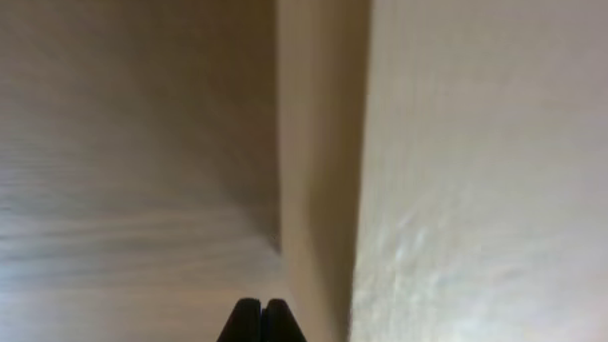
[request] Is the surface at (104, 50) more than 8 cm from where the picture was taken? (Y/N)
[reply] Y
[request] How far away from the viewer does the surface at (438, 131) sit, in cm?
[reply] 17.8
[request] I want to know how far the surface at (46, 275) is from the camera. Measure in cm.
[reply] 18.1
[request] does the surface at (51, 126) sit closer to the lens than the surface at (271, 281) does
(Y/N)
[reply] Y
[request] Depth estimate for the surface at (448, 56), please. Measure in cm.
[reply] 16.8
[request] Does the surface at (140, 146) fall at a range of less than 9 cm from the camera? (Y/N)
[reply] N
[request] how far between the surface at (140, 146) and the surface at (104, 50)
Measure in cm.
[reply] 3.8
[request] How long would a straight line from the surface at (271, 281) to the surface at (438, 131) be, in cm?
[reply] 10.0
